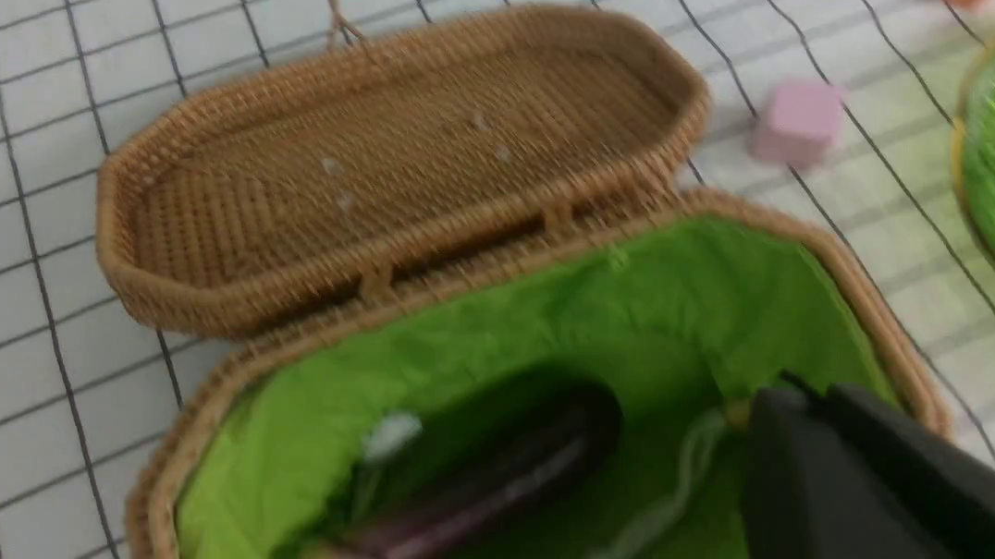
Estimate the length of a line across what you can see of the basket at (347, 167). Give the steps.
Actual span ≈ 26.7 cm
Edge pixels: (98, 251), (697, 74)
Apparent span = √((697 − 98)² + (251 − 74)²) = 625 px
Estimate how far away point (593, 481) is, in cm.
35.9
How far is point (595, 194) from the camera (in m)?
0.340
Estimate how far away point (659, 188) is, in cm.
34.9
